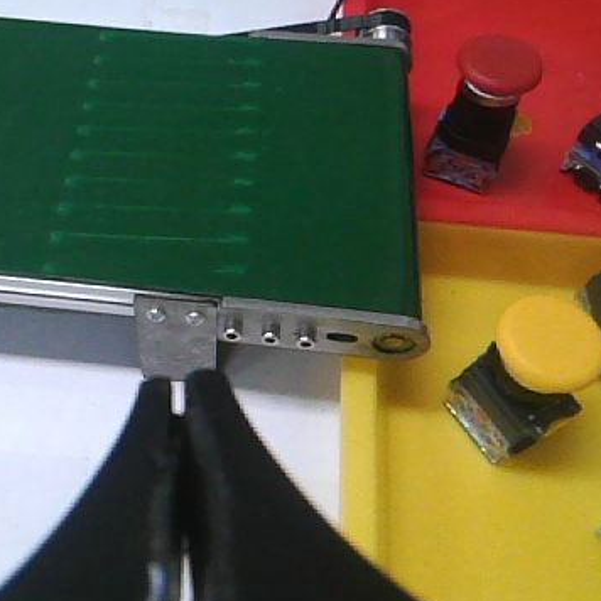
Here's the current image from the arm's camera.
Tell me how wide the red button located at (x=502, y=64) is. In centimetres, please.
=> approx. 3.5 cm
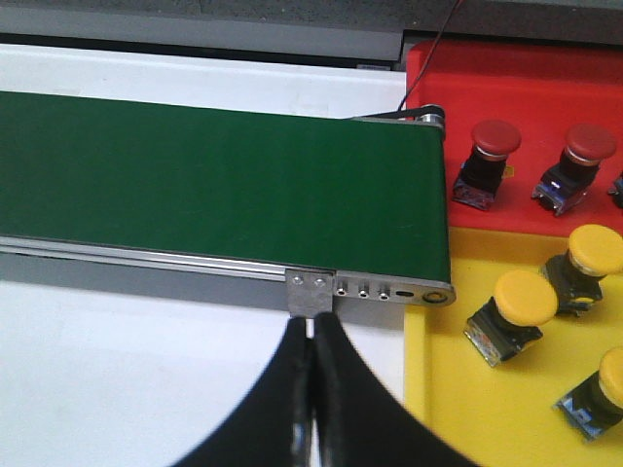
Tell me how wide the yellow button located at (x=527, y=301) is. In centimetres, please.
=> approx. 3.7 cm
